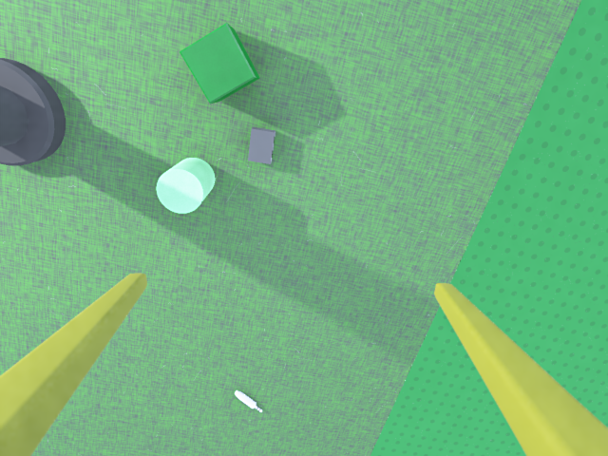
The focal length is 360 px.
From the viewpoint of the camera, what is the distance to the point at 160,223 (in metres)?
0.370

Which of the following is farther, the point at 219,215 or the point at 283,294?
the point at 283,294

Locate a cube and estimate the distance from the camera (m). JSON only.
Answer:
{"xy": [219, 64], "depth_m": 0.278}

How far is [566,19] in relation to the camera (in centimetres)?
31.1

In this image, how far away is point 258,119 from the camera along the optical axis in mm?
334

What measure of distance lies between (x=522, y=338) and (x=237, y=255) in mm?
1318

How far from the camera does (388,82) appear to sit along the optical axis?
32.5 centimetres

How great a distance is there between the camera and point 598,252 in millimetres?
1186

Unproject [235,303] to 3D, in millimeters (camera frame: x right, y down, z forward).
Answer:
(-78, 85, 407)

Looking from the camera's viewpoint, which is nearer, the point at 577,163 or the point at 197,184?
the point at 197,184

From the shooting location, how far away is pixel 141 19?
302mm

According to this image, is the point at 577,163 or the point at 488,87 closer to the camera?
the point at 488,87

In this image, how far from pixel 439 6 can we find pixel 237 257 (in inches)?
11.77

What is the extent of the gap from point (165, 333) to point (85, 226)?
0.489 ft

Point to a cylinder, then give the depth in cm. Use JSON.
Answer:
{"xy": [185, 185], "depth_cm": 30.4}

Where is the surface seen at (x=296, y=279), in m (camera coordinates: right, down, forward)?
(-0.008, 0.057, 0.398)

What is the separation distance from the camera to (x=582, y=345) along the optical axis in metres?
1.328

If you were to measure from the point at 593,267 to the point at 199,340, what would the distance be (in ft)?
4.402

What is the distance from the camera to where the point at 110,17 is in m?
0.301

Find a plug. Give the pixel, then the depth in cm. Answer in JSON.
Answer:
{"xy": [247, 400], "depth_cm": 45.2}

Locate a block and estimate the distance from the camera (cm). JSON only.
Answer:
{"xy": [261, 145], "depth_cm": 32.8}
